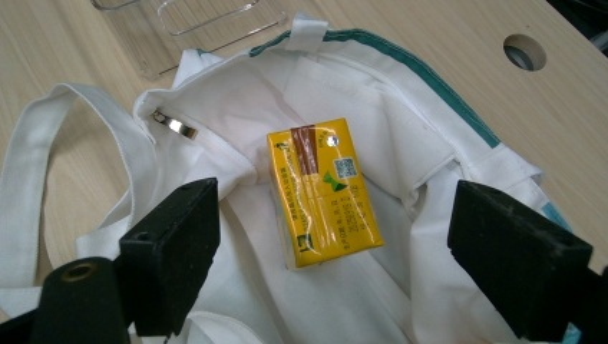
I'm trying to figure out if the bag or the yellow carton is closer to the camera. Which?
the yellow carton
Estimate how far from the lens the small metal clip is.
231 millimetres
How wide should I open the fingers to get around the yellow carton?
40 millimetres
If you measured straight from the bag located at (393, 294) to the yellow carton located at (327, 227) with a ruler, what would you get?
130 millimetres
